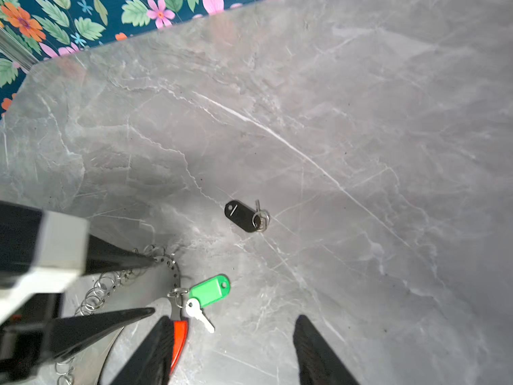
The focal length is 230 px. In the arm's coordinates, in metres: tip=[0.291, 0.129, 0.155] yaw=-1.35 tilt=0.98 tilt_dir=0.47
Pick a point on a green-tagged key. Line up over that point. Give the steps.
Green-tagged key: pixel (210, 291)
Going straight down, the gripper lands at: (282, 321)
Offset right in the image ~ -0.072 m
Offset up in the image ~ 0.026 m
Image right, in the arm's axes = (cos(yaw), sin(yaw)) = (cos(-1.35), sin(-1.35)) = (0.219, -0.976)
Image up, in the arm's axes = (-sin(yaw), cos(yaw)) = (0.976, 0.219)
Move = offset right * image right + offset up * image up = -0.072 * (0.219, -0.976) + 0.026 * (0.976, 0.219) = (0.010, 0.076) m
Goal = tip + move = (0.291, 0.129) + (0.010, 0.076) = (0.301, 0.205) m
Distance to move = sqrt(0.010**2 + 0.076**2) = 0.077 m
Lined up already (within 0.02 m)? 0.077 >= 0.02, so no
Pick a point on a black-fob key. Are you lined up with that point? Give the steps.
Black-fob key: pixel (239, 214)
Going straight down, the gripper lands at: (282, 321)
Offset right in the image ~ -0.036 m
Offset up in the image ~ 0.103 m
Image right, in the arm's axes = (cos(yaw), sin(yaw)) = (cos(-1.35), sin(-1.35)) = (0.219, -0.976)
Image up, in the arm's axes = (-sin(yaw), cos(yaw)) = (0.976, 0.219)
Move = offset right * image right + offset up * image up = -0.036 * (0.219, -0.976) + 0.103 * (0.976, 0.219) = (0.093, 0.058) m
Goal = tip + move = (0.291, 0.129) + (0.093, 0.058) = (0.384, 0.187) m
Distance to move = sqrt(0.093**2 + 0.058**2) = 0.110 m
Lined up (within 0.02 m)? 0.110 >= 0.02, so no
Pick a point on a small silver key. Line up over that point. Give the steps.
Small silver key: pixel (192, 307)
Going straight down, the gripper lands at: (282, 321)
Offset right in the image ~ -0.092 m
Offset up in the image ~ 0.014 m
Image right, in the arm's axes = (cos(yaw), sin(yaw)) = (cos(-1.35), sin(-1.35)) = (0.219, -0.976)
Image up, in the arm's axes = (-sin(yaw), cos(yaw)) = (0.976, 0.219)
Move = offset right * image right + offset up * image up = -0.092 * (0.219, -0.976) + 0.014 * (0.976, 0.219) = (-0.006, 0.093) m
Goal = tip + move = (0.291, 0.129) + (-0.006, 0.093) = (0.285, 0.222) m
Distance to move = sqrt((-0.006)**2 + 0.093**2) = 0.093 m
Lined up already (within 0.02 m)? 0.093 >= 0.02, so no
